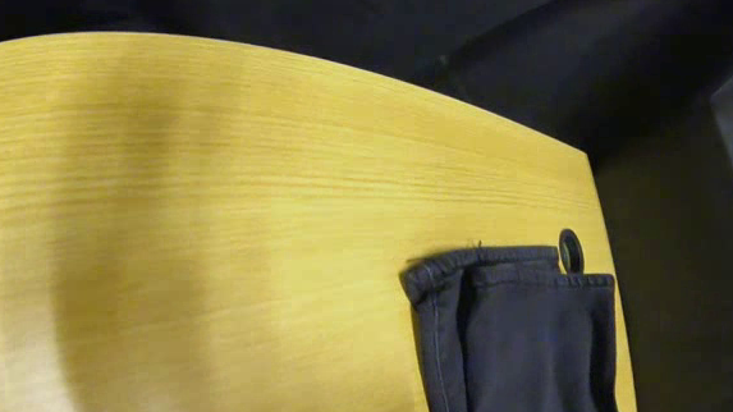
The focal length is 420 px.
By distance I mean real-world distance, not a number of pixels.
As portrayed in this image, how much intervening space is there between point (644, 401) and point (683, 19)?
59.6cm

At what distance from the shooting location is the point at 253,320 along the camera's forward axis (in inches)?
6.43

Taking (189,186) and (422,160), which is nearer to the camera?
(189,186)

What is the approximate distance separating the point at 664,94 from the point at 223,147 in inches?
19.06

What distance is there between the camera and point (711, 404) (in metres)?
0.292

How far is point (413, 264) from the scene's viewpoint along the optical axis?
0.228 meters

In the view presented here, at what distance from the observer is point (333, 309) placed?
188 mm

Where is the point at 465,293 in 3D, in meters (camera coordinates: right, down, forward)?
(0.056, 0.057, 0.226)

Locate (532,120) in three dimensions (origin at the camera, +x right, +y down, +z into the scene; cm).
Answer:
(23.3, -15.2, 56.3)

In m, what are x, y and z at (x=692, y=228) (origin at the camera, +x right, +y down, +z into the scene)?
(0.353, 0.009, 0.348)

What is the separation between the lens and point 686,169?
0.359m

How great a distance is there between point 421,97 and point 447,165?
61mm

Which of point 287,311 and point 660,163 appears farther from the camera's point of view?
point 660,163

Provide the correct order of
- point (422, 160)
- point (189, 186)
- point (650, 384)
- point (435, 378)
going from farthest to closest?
point (650, 384)
point (422, 160)
point (435, 378)
point (189, 186)

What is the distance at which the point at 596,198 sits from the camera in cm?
46.2

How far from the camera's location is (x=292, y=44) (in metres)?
0.591

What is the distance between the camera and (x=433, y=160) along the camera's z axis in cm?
27.0

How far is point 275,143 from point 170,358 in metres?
0.119

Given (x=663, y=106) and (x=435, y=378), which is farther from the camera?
(x=663, y=106)

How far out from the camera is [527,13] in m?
0.483

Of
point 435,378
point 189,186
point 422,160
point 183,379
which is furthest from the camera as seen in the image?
point 422,160

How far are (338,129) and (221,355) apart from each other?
14.3 cm

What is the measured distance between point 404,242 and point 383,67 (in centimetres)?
43.8
